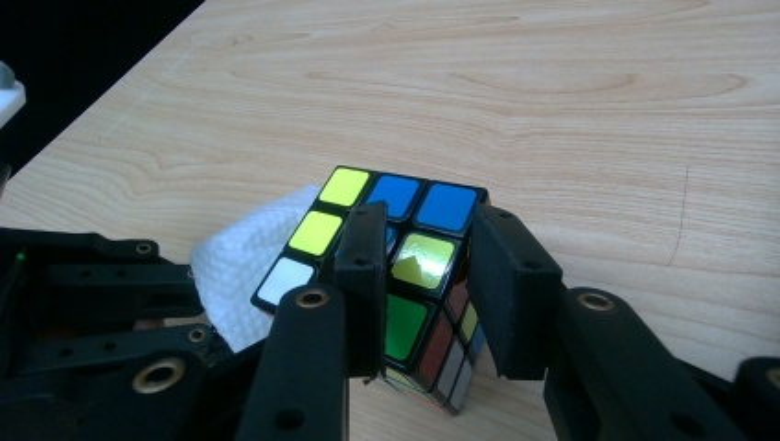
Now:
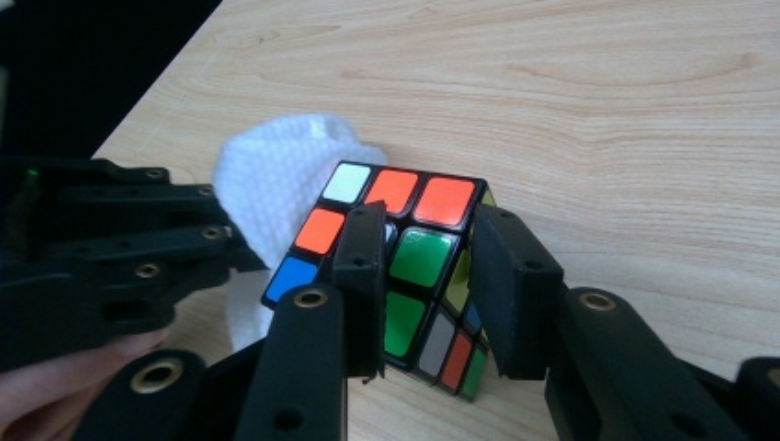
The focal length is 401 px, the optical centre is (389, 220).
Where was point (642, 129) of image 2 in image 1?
[551, 127]
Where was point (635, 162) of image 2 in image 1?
[543, 152]
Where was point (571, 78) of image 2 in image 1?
[500, 85]
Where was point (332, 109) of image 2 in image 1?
[295, 104]
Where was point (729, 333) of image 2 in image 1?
[598, 279]
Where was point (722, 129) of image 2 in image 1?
[609, 128]
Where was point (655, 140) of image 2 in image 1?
[560, 135]
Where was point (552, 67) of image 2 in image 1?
[486, 76]
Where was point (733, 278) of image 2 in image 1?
[605, 238]
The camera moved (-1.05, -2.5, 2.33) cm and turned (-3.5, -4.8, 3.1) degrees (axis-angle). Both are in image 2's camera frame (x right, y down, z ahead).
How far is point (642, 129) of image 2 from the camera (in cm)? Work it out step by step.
Same point in image 1: (551, 127)
Lens distortion: small
With the camera's turn undone = (551, 127) rotated by (3.5, 4.8, -3.1) degrees = (588, 86)
Shift in x = 588 - 642 = -54 px
Pixels from centre = 588 - 389 = 199 px
Depth = (focal length · move right - pixels from centre · move ahead) / shift = (401 · (-1.05) - 199 · 2.33) / (-54) = (-421.05 - 463.67) / (-54) = -884.72 / (-54) = 16.4 cm
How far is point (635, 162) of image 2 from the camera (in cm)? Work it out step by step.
Same point in image 1: (543, 152)
Lens distortion: small
With the camera's turn undone = (543, 152) rotated by (3.5, 4.8, -3.1) degrees = (580, 114)
Shift in x = 580 - 635 = -55 px
Pixels from centre = 580 - 389 = 191 px
Depth = (focal length · move right - pixels from centre · move ahead) / shift = (401 · (-1.05) - 191 · 2.33) / (-55) = (-421.05 - 445.03) / (-55) = -866.08 / (-55) = 15.7 cm
